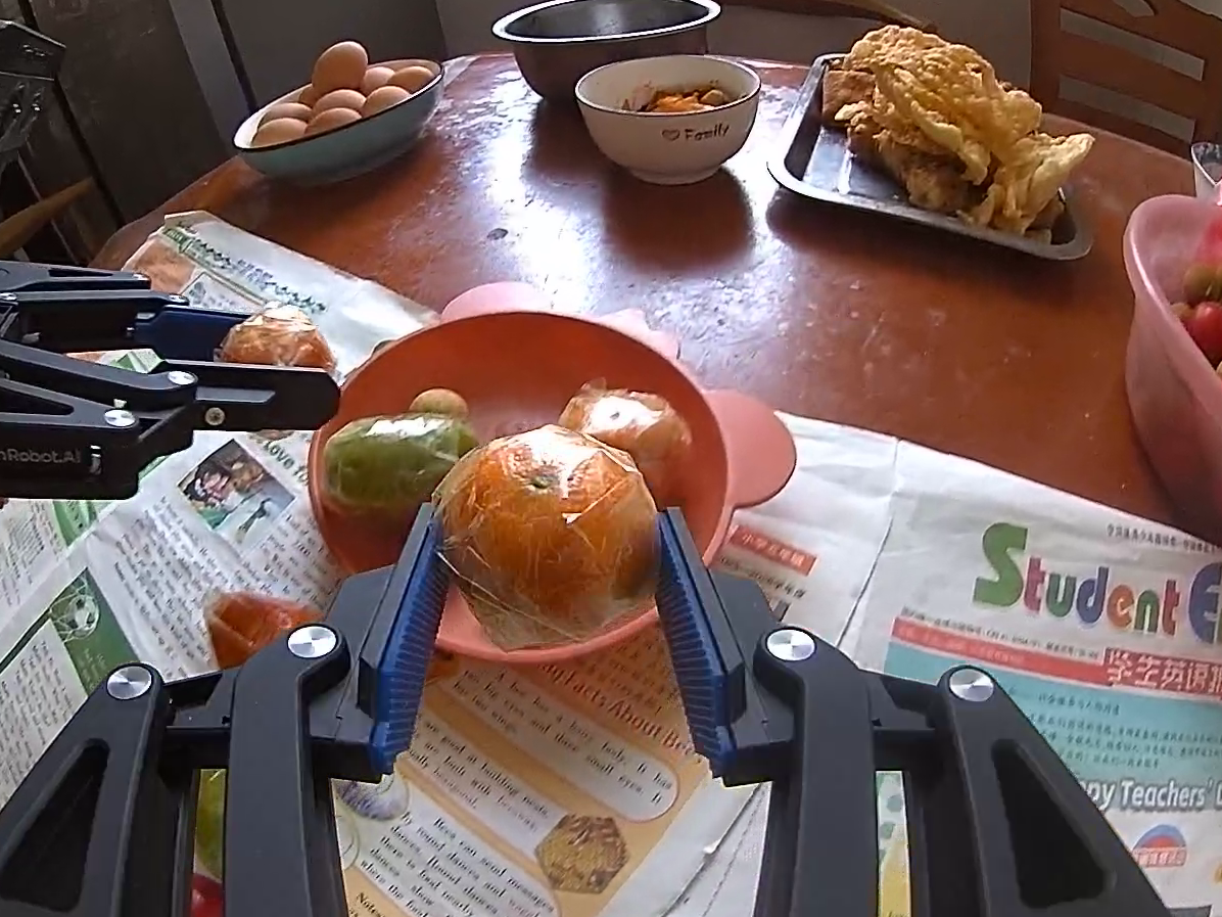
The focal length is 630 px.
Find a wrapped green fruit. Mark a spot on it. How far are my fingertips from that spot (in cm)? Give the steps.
Where the fingertips would meet: at (554, 543), depth ≈ 12.9 cm
Wrapped green fruit: at (394, 458), depth ≈ 19.0 cm
Forward = object depth - fingertip depth = 19.0 - 12.9 = 6.1 cm
Right of the fingertips ≈ -4.9 cm
Down from the fingertips ≈ -0.9 cm
Distance = √(forward² + right² + down²) = √(6.1² + (-4.9)² + (-0.9)²) = 7.9 cm
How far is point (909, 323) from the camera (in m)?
0.258
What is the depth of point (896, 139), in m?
0.318
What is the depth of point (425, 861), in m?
0.136
